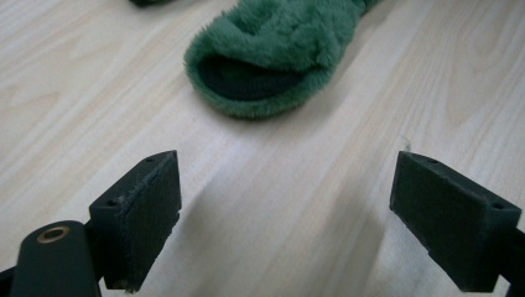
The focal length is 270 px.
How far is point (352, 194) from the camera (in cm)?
11.2
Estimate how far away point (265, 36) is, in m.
0.112
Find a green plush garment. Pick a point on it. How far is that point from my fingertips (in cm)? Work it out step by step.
Where the fingertips would meet: at (286, 163), depth: about 11.2 cm
Green plush garment: at (263, 57), depth: about 11.1 cm
Forward = object depth - fingertip depth = 11.1 - 11.2 = -0.1 cm
Right of the fingertips: about -1.0 cm
Down from the fingertips: about -4.4 cm
Straight-line distance = sqrt(forward^2 + right^2 + down^2) = sqrt((-0.1)^2 + (-1.0)^2 + (-4.4)^2) = 4.5 cm
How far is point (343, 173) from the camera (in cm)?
11.6
